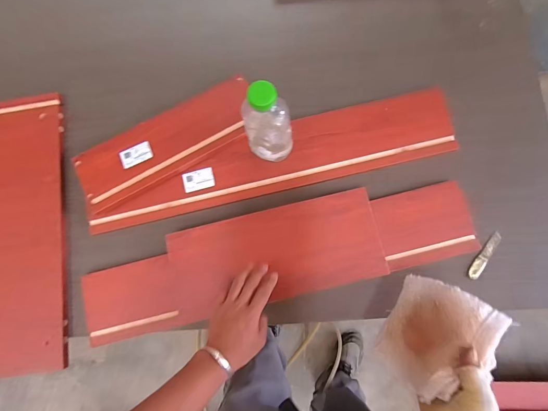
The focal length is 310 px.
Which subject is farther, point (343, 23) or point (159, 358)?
point (159, 358)

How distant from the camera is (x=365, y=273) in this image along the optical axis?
0.566m

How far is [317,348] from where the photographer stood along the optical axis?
1108 millimetres

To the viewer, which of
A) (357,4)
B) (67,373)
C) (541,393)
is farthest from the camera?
(67,373)

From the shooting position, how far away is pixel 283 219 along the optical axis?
0.583 m

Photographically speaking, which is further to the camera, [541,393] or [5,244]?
[541,393]

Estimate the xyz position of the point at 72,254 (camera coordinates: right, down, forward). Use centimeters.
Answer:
(-41.4, 9.9, 64.7)

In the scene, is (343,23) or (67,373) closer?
(343,23)

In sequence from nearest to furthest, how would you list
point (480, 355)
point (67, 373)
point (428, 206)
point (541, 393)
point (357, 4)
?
point (480, 355), point (428, 206), point (357, 4), point (541, 393), point (67, 373)

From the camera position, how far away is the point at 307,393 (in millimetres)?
1071

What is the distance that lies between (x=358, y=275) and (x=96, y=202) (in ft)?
1.712

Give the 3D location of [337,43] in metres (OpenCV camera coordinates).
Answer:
(0.143, -0.364, 0.687)

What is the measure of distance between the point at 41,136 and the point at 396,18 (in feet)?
2.638

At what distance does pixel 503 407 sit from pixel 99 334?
133.1 centimetres

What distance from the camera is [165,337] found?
1174 millimetres

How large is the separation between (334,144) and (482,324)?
1.288 feet

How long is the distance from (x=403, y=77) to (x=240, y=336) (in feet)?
1.989

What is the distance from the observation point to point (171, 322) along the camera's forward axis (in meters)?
0.598

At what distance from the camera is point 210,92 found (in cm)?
66.5

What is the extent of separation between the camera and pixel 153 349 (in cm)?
117.0

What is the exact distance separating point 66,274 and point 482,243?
820 mm

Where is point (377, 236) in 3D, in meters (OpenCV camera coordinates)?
(0.192, 0.057, 0.577)

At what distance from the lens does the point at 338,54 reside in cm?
69.2
